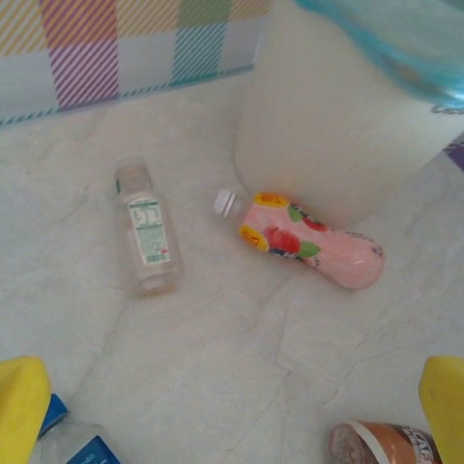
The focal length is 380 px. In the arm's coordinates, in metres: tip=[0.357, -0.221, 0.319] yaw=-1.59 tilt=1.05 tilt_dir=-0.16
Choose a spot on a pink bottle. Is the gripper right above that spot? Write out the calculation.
Pink bottle: pixel (274, 224)
Going straight down, the gripper lands at: (151, 451)
Gap right in the picture ≈ 0.106 m
Gap up in the picture ≈ 0.216 m
Picture right, in the arm's axes = (cos(yaw), sin(yaw)) = (cos(-1.59), sin(-1.59)) = (-0.019, -1.000)
Picture up, in the arm's axes = (-sin(yaw), cos(yaw)) = (1.000, -0.019)
Move = gap right · picture right + gap up · picture up = 0.106 · (-0.019, -1.000) + 0.216 · (1.000, -0.019) = (0.214, -0.110) m
Target = tip + move = (0.357, -0.221) + (0.214, -0.110) = (0.571, -0.331) m
Distance to move = √(0.214² + (-0.110)²) = 0.241 m
Lined up (within 0.02 m)? 0.241 ≥ 0.02, so no
